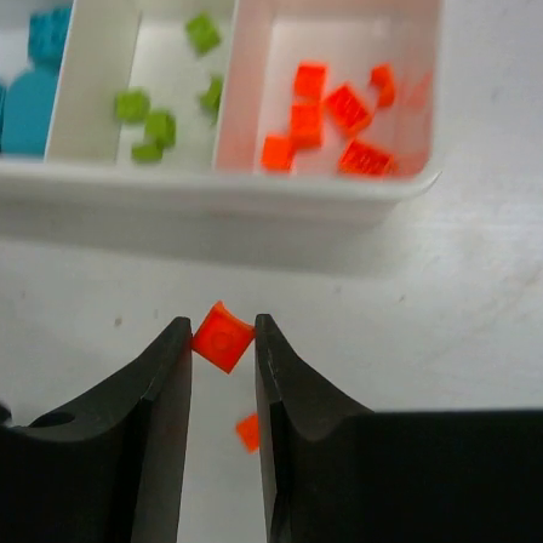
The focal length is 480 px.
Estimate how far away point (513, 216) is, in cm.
23.7
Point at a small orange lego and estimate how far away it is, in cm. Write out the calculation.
Position in the image: (307, 115)
Endpoints: (306, 103), (306, 147)
Size in pixels = 147 - 103 = 44 px
Actual size ≈ 2.2 cm
Distance = focal length · actual size / size in pixels = 480 · 2.2 / 44 = 24.0 cm
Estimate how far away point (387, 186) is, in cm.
16.2
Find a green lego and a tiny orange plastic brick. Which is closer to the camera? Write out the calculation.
Green lego: pixel (205, 36), depth ≈ 27.6 cm
Tiny orange plastic brick: pixel (223, 336), depth ≈ 14.3 cm
Compare the depths: 14.3 < 27.6
Closer to the camera: tiny orange plastic brick
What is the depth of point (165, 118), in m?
0.272
